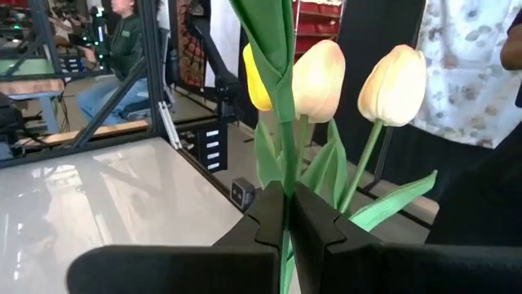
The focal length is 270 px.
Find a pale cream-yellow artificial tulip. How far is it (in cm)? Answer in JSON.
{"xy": [320, 66], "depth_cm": 13.0}
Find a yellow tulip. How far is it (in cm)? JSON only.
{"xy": [394, 88], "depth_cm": 14.3}
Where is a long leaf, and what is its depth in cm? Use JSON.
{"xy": [370, 216], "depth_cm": 15.7}
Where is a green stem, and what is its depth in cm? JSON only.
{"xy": [378, 125], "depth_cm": 15.6}
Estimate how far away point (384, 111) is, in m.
0.147
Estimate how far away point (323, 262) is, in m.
0.063
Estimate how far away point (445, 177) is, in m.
1.855
